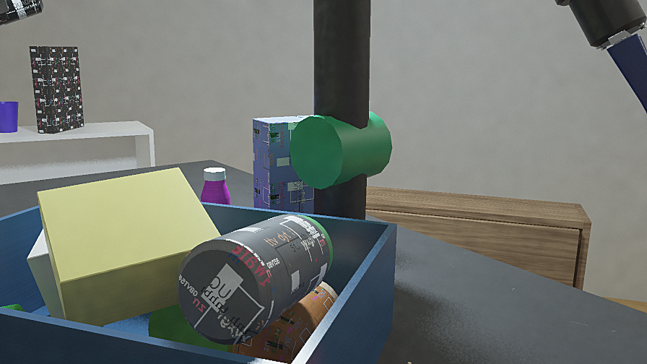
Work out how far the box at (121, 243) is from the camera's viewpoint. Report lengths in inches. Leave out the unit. 17.6
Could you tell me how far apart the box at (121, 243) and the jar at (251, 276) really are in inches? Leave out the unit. 5.4
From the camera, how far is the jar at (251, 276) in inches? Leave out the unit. 14.6
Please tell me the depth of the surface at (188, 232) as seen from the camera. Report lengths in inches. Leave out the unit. 18.4
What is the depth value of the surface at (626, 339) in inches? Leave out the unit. 23.8
